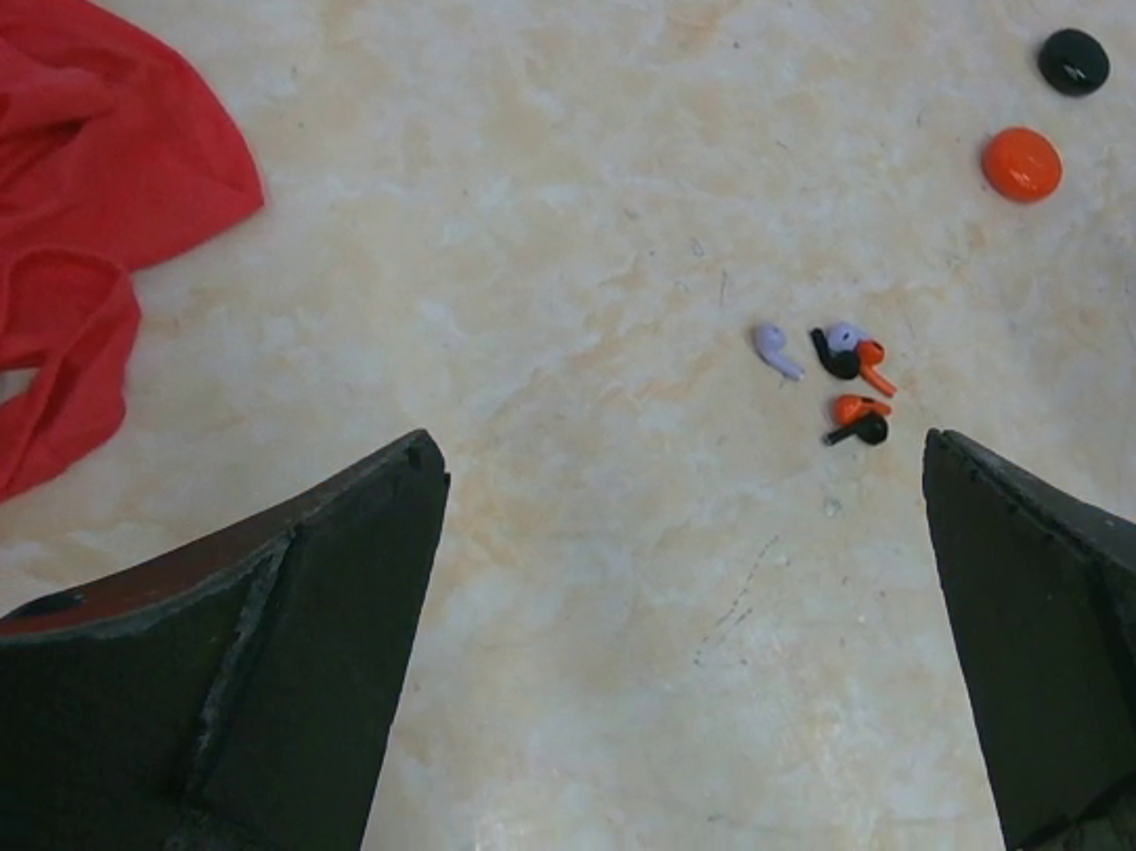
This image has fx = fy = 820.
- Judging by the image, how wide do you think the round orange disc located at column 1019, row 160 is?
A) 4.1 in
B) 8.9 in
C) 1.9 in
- C
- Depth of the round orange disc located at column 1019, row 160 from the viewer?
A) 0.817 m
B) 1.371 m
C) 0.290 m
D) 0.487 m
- D
